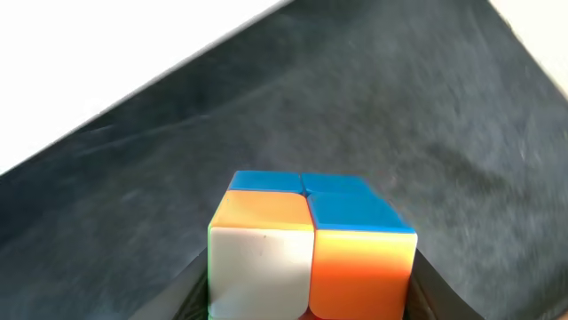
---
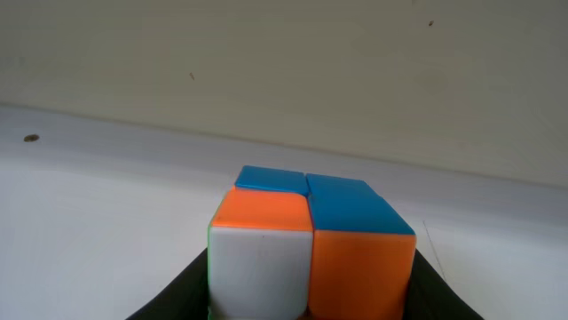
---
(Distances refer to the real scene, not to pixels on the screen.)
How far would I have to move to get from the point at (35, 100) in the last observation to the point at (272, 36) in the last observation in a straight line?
213 millimetres

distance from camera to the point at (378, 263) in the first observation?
74 millimetres

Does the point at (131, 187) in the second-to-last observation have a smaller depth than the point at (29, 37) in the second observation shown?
No

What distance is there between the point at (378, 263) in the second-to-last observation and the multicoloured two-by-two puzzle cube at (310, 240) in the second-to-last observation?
19 millimetres

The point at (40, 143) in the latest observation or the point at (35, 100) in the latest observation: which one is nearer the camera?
The point at (40, 143) in the latest observation

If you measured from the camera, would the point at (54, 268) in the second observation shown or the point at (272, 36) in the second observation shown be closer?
The point at (54, 268) in the second observation shown

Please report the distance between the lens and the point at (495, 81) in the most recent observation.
204 millimetres

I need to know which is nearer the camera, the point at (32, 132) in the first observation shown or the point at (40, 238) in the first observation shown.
The point at (32, 132) in the first observation shown

